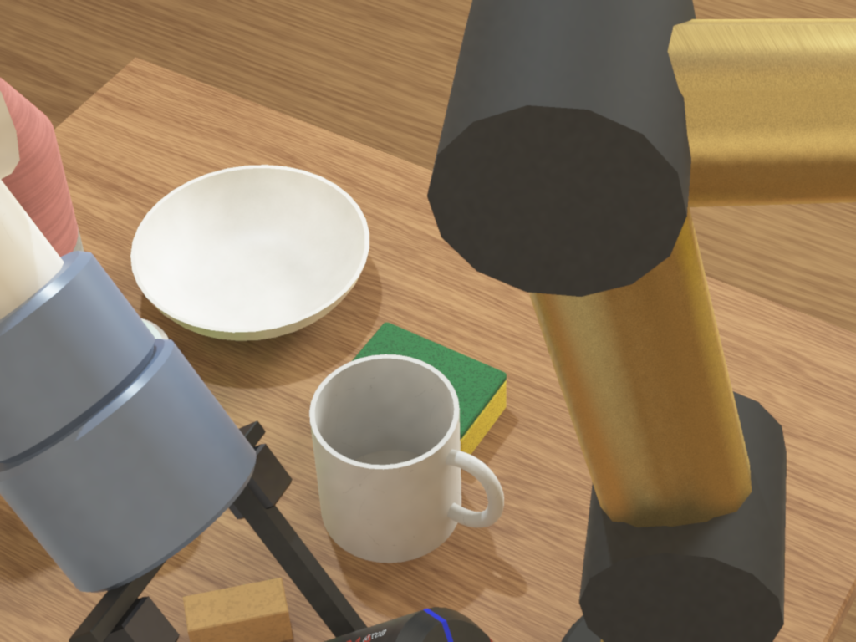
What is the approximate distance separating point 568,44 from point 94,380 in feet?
0.725

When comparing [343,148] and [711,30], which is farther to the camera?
[343,148]

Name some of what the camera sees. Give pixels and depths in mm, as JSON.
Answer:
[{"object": "bowl", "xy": [250, 252], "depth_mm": 1274}]

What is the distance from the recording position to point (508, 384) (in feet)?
3.882

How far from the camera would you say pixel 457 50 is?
271.6 centimetres

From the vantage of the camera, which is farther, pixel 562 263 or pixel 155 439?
pixel 562 263

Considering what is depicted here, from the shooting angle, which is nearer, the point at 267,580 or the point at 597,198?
the point at 597,198

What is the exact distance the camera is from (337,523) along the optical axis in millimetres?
1076

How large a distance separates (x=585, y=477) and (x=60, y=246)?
0.368 m

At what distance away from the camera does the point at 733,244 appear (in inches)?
94.49

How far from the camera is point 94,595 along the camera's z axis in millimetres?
1073

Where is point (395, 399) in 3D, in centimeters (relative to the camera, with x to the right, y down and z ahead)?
(-2.1, 5.0, 110.2)

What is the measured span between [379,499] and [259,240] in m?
0.313

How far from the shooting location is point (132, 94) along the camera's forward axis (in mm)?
1411

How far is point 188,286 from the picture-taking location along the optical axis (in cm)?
124.8

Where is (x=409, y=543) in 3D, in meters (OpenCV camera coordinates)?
(-0.012, 0.139, 1.072)

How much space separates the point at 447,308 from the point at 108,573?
68.7cm

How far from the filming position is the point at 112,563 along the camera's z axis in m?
0.561
